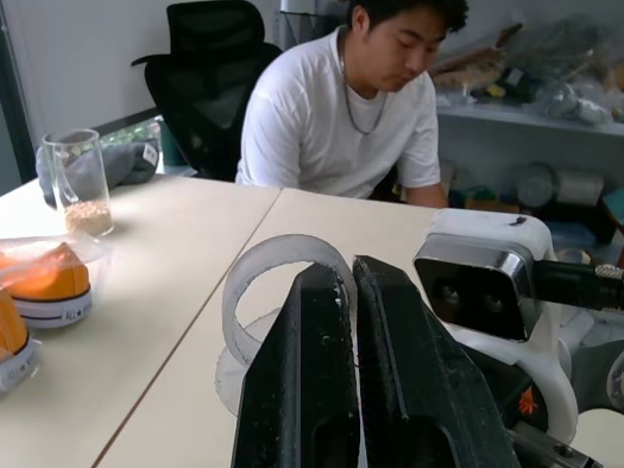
est. distance the point at x=93, y=190 to the point at x=600, y=84 (centimeters) = 154.9
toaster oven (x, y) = Toaster oven not found
direct distance the point at x=65, y=236–the point at x=188, y=326 (centimeters) = 13.8
